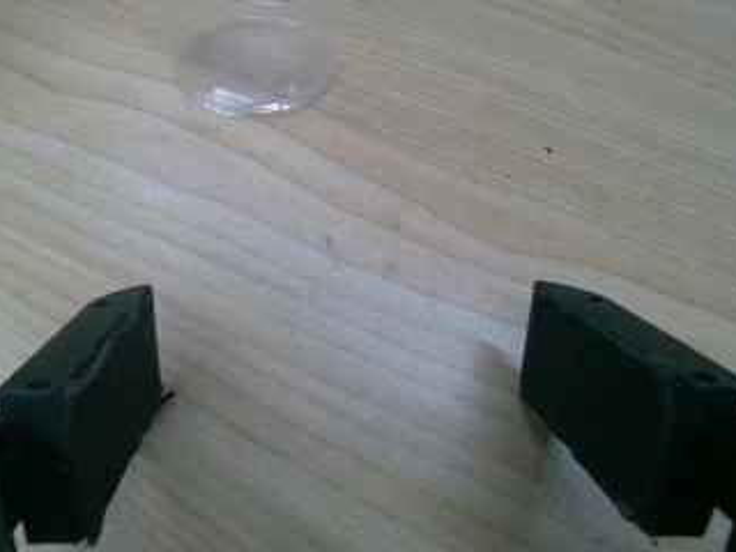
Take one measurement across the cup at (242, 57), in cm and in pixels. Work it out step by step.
Actual size: about 5.0 cm
Edges: (173, 57), (334, 57)
Size in the image = 334 - 173 = 161 px
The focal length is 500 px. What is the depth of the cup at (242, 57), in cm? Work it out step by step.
Distance = focal length * actual size / size in the image = 500 * 5.0 / 161 = 15.5 cm
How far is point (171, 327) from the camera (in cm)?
11.0
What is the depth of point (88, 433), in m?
0.062
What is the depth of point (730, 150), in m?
0.136
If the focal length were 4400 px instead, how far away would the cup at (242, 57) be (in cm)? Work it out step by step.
Distance = focal length * actual size / size in the image = 4400 * 5.0 / 161 = 136.6 cm
